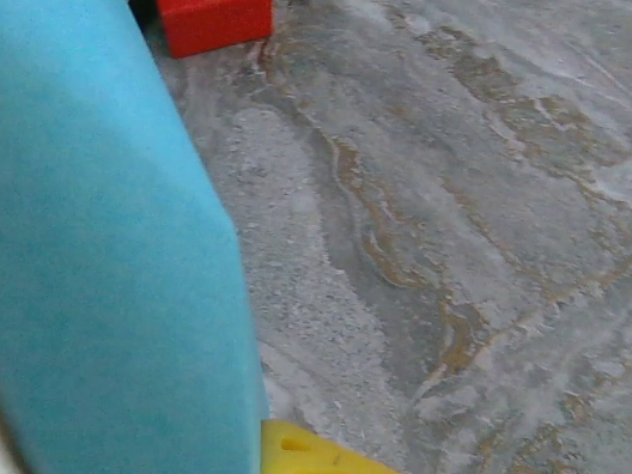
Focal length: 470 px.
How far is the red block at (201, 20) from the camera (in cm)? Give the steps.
Real size ≈ 6.2 cm
Opposite edges: (160, 20), (272, 20)
Apparent size = 272 - 160 = 112 px
Distance = focal length × real size / apparent size = 470 × 6.2 / 112 = 26.0 cm
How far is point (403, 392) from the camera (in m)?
0.191
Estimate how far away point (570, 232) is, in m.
0.214
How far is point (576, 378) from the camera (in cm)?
19.0
